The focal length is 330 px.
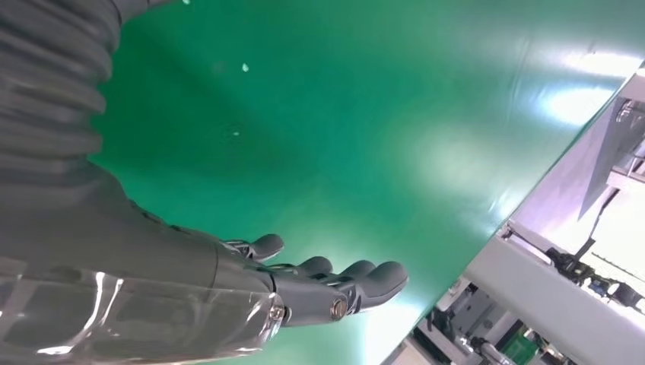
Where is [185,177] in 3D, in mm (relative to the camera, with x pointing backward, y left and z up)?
(-205, 85, 6)

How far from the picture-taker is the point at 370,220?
34.9 centimetres

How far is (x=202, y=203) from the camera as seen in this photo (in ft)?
0.726

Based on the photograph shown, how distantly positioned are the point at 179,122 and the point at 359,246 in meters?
0.237

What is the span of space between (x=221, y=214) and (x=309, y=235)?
9.4 centimetres

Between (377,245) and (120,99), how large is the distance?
0.979 ft

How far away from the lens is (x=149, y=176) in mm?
192

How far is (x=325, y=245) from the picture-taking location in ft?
1.062

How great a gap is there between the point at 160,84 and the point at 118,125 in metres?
0.031

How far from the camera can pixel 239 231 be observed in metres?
0.252

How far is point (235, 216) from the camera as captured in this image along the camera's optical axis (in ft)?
0.797

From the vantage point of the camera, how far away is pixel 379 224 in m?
0.364

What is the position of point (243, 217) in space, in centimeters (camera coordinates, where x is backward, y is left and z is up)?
(-24.7, 5.9, -2.3)

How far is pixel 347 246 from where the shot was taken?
1.140 ft

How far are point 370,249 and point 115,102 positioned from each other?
29.2 cm

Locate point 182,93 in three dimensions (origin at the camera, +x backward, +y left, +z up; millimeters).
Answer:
(-179, 76, 51)

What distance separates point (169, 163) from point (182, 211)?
3.7 cm

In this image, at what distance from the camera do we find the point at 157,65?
16.5 cm
